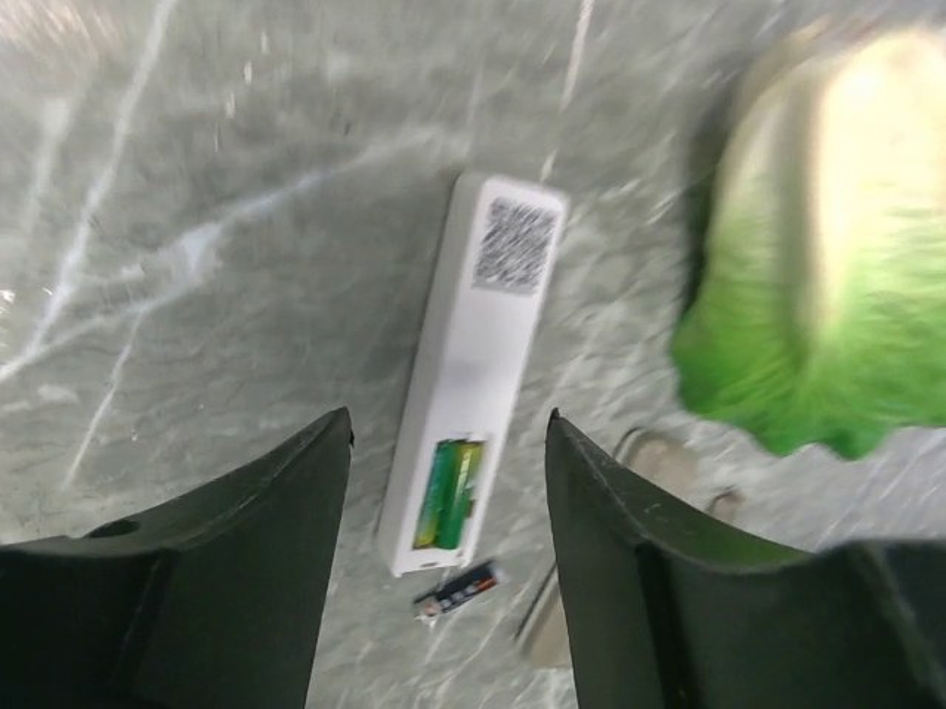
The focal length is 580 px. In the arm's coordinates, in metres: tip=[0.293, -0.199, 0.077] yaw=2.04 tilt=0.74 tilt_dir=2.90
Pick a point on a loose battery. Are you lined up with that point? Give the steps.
Loose battery: pixel (456, 591)
Going straight down, the gripper lands at: (361, 355)
Gap right in the image ≈ 0.036 m
Gap up in the image ≈ -0.118 m
Image right, in the arm's axes = (cos(yaw), sin(yaw)) = (cos(2.04), sin(2.04)) = (-0.452, 0.892)
Image up, in the arm's axes = (-sin(yaw), cos(yaw)) = (-0.892, -0.452)
Move = gap right · image right + gap up · image up = 0.036 · (-0.452, 0.892) + (-0.118) · (-0.892, -0.452) = (0.089, 0.085) m
Target = tip + move = (0.293, -0.199) + (0.089, 0.085) = (0.382, -0.114) m
Length of the move = √(0.089² + 0.085²) = 0.123 m
Lined up (within 0.02 m)? 0.123 ≥ 0.02, so no
